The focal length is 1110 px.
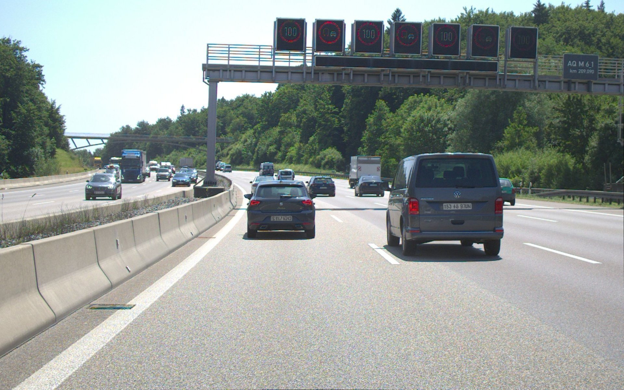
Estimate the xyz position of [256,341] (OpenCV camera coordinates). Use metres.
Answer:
(-0.50, 1.38, 10.33)

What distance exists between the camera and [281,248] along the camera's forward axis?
77.6ft

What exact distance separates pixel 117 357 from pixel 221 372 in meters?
1.22

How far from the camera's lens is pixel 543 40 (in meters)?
54.4

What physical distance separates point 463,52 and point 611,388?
47.0 metres

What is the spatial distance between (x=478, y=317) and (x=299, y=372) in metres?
3.83

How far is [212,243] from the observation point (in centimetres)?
2481

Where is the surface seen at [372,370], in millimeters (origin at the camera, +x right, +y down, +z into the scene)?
(497, 1415, 8867)

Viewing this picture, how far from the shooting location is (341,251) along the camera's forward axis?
22.7 metres

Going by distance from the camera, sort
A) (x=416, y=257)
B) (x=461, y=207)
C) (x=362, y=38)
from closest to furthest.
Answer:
(x=461, y=207)
(x=416, y=257)
(x=362, y=38)

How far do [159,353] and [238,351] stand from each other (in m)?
0.69

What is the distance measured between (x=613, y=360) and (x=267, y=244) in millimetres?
15806

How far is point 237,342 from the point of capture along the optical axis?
1024 cm

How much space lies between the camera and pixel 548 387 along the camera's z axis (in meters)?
8.07

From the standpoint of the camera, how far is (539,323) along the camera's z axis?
11698 millimetres

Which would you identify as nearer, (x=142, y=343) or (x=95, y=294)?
(x=142, y=343)

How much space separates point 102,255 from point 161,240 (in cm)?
593

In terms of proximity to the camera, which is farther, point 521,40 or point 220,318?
point 521,40

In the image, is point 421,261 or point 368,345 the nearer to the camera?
point 368,345

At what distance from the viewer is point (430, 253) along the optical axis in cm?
2000

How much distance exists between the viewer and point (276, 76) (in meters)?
54.5

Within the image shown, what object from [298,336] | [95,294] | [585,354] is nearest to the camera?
[585,354]

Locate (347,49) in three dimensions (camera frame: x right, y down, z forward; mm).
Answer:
(1826, -6815, 53809)
